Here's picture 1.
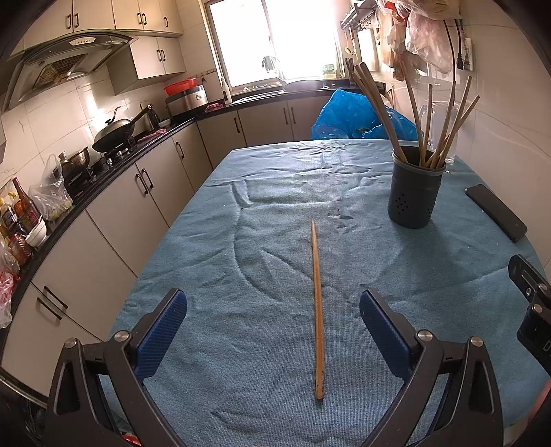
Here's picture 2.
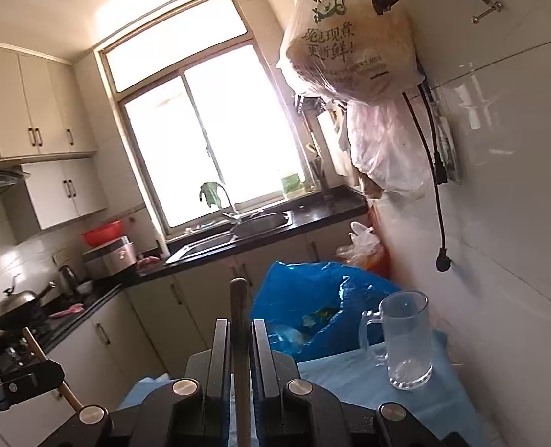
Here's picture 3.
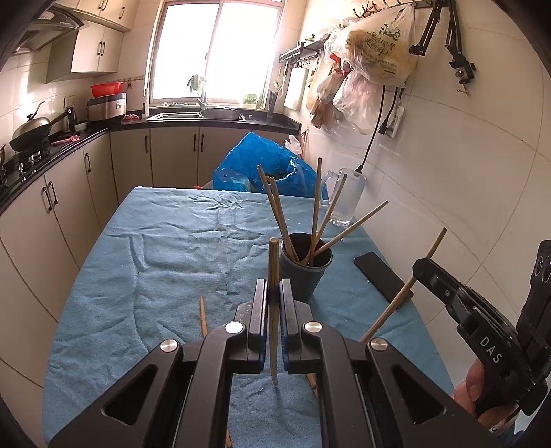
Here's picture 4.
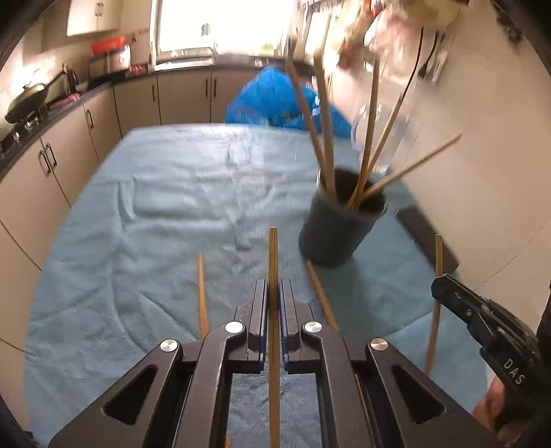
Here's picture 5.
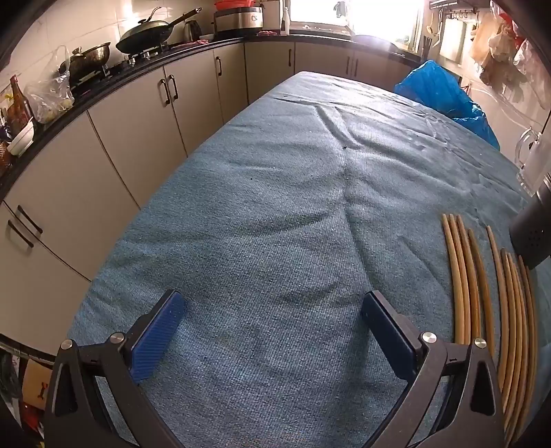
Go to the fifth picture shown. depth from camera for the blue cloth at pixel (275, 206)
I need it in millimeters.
The camera sees the blue cloth at pixel (275, 206) at a depth of 149 mm.
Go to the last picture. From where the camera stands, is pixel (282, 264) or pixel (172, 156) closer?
For pixel (282, 264) versus pixel (172, 156), closer to the camera is pixel (282, 264).
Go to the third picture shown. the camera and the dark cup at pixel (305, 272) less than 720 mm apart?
yes
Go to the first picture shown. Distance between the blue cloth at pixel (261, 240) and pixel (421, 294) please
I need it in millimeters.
Going straight from the blue cloth at pixel (261, 240) to pixel (421, 294) covers 224 mm.
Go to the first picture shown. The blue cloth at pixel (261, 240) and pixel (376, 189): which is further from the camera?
Of the blue cloth at pixel (261, 240) and pixel (376, 189), the camera is farther from pixel (376, 189).
